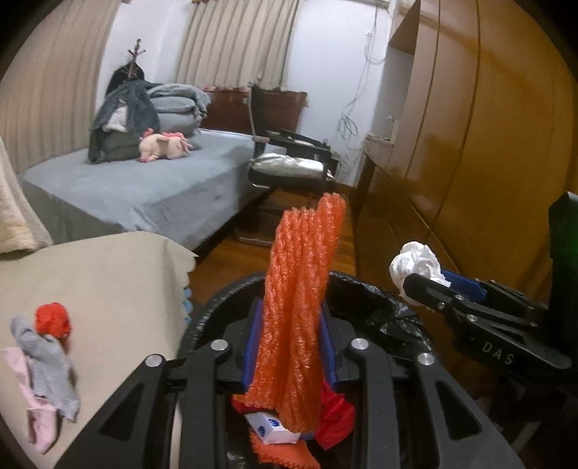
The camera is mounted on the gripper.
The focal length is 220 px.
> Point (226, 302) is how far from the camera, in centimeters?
27.8 centimeters from the camera.
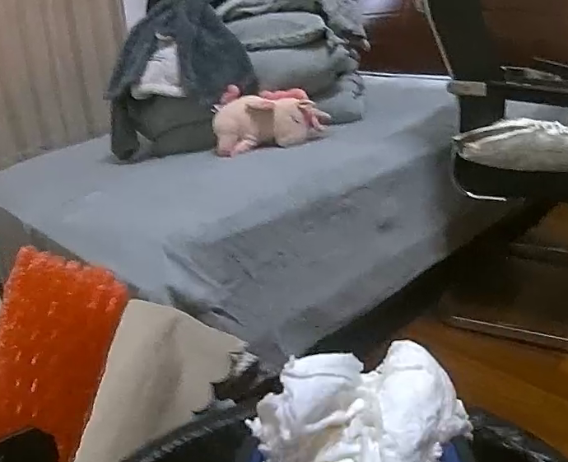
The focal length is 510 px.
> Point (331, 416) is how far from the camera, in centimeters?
11.0 centimeters from the camera.
